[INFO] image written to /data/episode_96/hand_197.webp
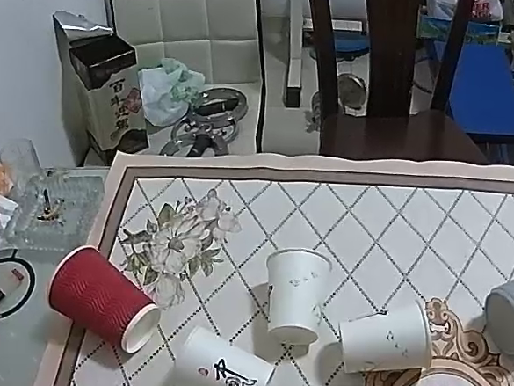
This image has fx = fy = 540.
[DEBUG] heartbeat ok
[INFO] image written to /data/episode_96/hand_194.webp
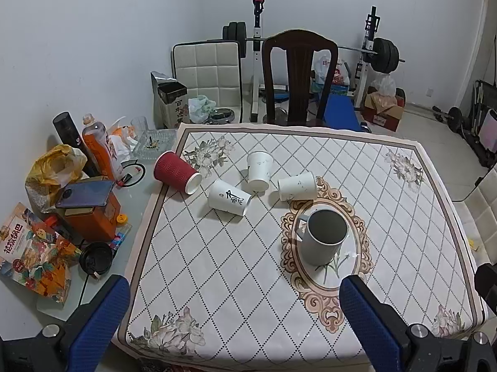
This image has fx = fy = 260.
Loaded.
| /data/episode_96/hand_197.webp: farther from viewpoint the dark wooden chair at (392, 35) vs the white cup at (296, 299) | The dark wooden chair. |
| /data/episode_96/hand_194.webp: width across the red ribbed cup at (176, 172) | 0.08 meters. |
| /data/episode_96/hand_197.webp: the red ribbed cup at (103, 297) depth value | 0.56 meters. |
